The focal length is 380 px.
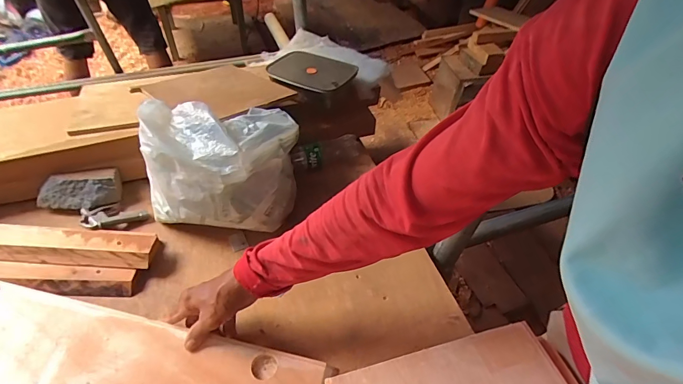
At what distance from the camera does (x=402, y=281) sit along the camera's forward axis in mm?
651

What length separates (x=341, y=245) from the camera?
0.45 meters

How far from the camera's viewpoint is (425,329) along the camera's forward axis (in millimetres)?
597

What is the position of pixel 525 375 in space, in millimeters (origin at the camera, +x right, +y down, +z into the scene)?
(243, 243, 506)

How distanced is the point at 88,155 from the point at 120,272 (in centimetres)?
27.0

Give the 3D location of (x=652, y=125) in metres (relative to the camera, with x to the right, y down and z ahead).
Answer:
(0.147, -0.031, 0.180)

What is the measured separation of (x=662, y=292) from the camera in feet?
0.65

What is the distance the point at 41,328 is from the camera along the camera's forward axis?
0.55 metres

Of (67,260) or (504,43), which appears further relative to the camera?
(504,43)

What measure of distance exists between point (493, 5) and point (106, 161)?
2.16 meters

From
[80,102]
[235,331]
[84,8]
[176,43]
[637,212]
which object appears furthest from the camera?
[176,43]

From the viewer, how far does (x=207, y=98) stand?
76.8cm

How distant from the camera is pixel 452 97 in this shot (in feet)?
6.48

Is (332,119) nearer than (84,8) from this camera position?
Yes

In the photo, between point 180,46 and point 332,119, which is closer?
point 332,119

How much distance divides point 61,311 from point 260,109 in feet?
1.47

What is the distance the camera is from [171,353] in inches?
20.76

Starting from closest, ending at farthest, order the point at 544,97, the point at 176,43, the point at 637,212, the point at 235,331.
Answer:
the point at 637,212 < the point at 544,97 < the point at 235,331 < the point at 176,43

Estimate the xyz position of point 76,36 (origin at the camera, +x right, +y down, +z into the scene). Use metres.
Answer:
(-0.734, -0.431, 1.059)

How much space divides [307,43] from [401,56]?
4.364 ft

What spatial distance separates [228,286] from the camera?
50.2 centimetres

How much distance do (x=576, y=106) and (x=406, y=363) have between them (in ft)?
1.29

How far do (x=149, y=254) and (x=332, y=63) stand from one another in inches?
21.32
